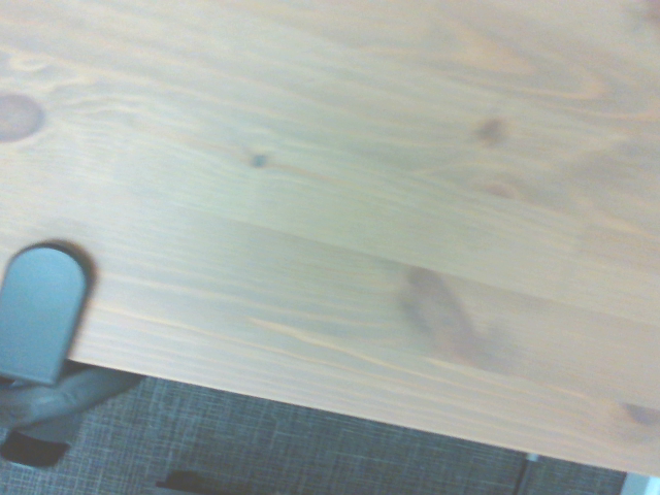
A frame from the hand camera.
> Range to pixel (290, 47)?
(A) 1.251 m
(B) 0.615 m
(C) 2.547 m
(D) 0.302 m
(D) 0.302 m
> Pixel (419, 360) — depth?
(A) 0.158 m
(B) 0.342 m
(B) 0.342 m
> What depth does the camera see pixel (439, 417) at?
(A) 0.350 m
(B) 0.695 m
(A) 0.350 m
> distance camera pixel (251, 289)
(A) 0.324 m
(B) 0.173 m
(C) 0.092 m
(A) 0.324 m
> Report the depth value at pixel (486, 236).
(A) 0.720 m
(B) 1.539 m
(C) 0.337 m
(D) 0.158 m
(C) 0.337 m
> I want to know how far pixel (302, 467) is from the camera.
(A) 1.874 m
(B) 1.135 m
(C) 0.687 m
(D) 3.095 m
(B) 1.135 m
